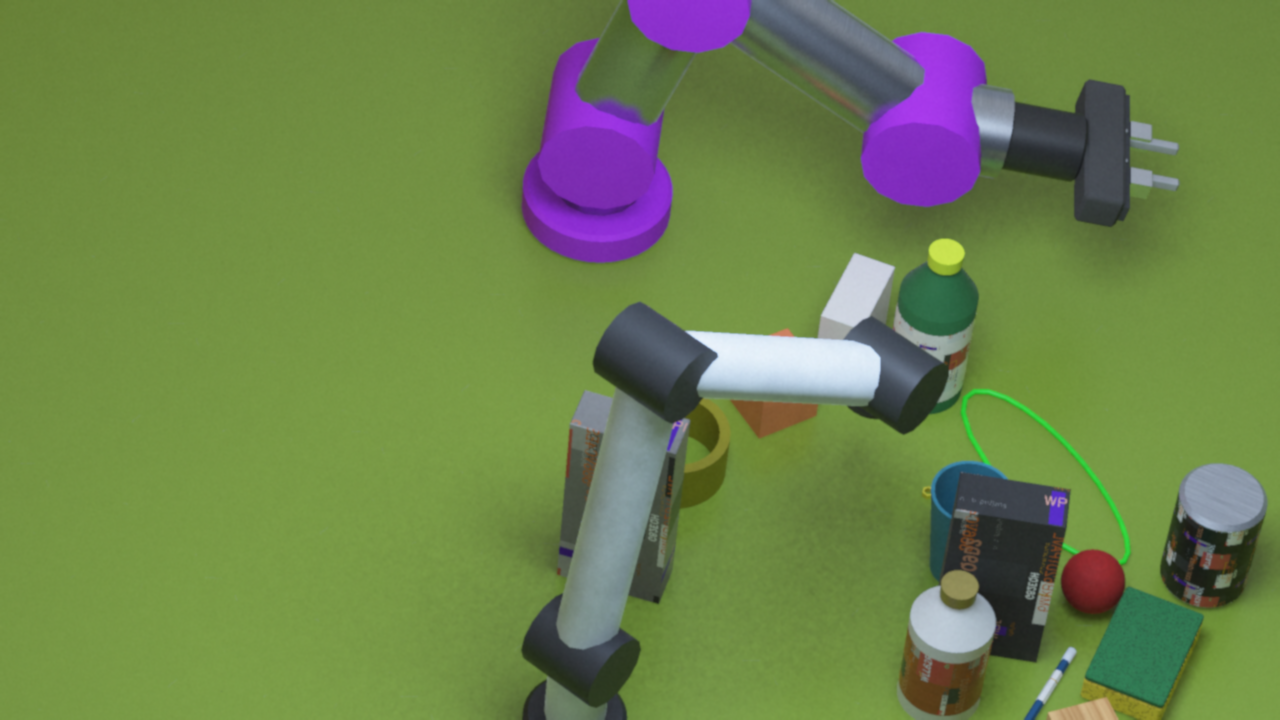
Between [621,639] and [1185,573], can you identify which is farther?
[1185,573]

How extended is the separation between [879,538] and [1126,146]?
41.7 cm

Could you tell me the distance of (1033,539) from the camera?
3.435m

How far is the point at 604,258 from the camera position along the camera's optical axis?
3811mm

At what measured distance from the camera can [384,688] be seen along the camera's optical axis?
349.0 centimetres

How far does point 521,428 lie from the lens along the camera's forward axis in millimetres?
3685

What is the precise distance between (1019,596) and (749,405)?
1.082 feet

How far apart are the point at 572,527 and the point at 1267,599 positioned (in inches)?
23.52

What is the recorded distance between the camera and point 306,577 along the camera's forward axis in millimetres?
3561

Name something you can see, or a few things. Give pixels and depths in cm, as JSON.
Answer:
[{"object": "box", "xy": [1009, 554], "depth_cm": 345.4}, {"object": "ball", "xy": [1093, 581], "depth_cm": 355.3}]

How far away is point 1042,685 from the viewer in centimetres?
353.8

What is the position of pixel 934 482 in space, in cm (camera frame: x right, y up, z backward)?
(24.5, -10.2, -354.6)

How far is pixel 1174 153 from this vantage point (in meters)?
3.752

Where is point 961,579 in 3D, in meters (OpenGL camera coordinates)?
(0.258, -0.176, -3.422)

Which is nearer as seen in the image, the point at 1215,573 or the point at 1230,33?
the point at 1215,573

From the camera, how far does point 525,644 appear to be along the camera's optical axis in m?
3.372

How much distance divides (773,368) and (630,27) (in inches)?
21.22

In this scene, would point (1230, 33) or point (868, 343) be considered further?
point (1230, 33)
